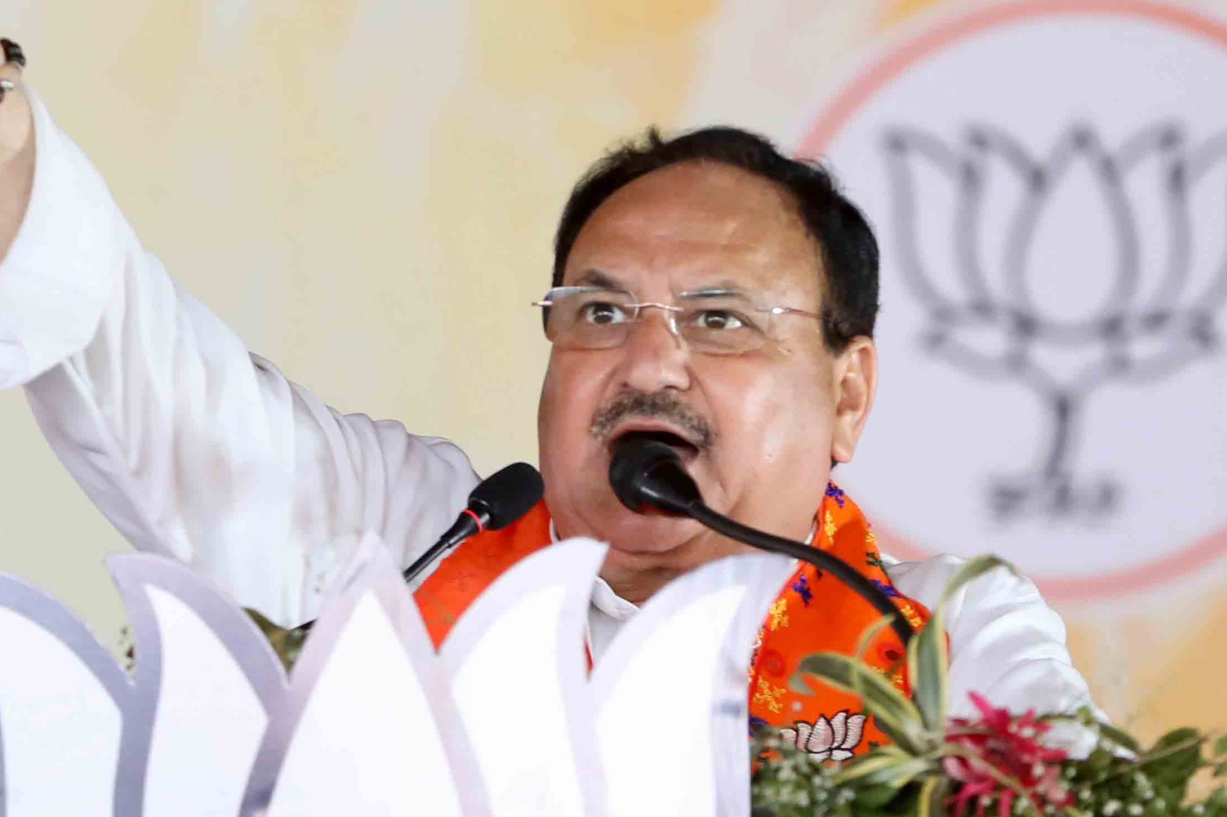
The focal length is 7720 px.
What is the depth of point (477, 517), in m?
4.630
